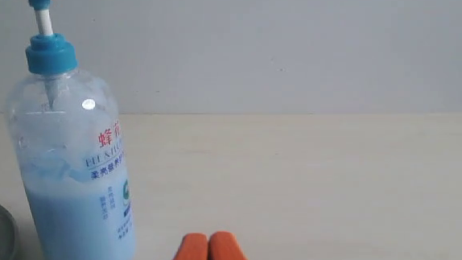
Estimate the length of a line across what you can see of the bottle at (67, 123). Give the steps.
Real size ≈ 8.4 cm
Opposite edges: (10, 136), (117, 113)
Apparent size = sqrt((117 - 10)^2 + (136 - 113)^2) = 109 px
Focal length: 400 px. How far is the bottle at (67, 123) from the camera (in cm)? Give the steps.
Depth = focal length * real size / apparent size = 400 * 8.4 / 109 = 30.8 cm
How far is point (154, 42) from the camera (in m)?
0.65
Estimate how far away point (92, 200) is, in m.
0.33
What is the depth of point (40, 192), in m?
0.32
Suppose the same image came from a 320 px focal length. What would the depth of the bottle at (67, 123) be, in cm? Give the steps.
Depth = focal length * real size / apparent size = 320 * 8.4 / 109 = 24.7 cm
